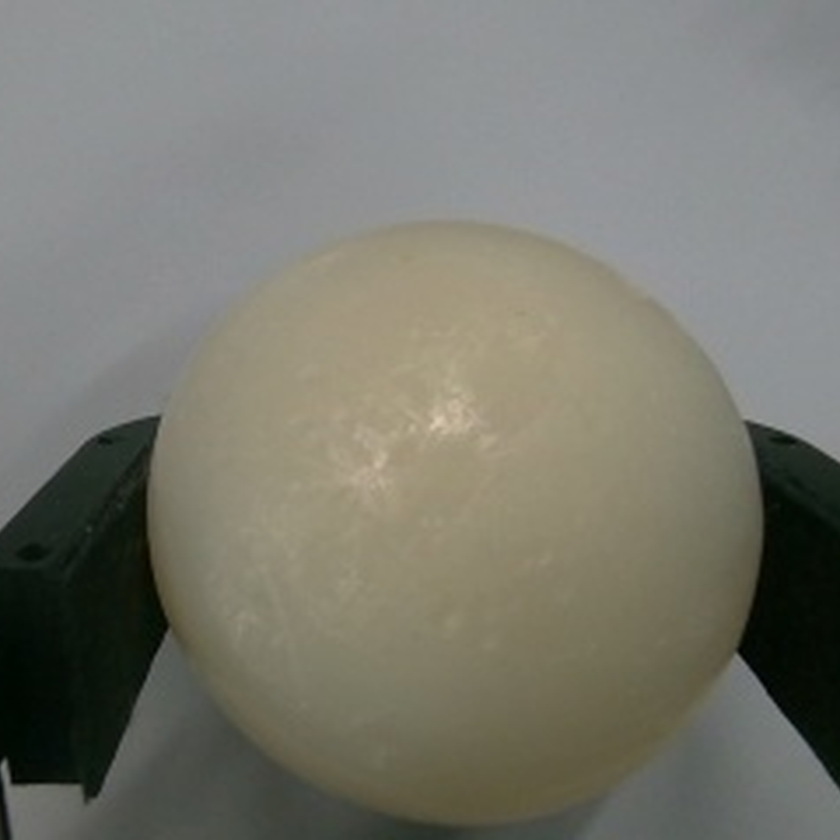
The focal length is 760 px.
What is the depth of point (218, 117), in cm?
15.5
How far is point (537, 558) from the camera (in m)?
0.067
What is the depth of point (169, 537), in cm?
7.7
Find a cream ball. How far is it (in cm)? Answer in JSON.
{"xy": [453, 495], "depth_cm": 6.8}
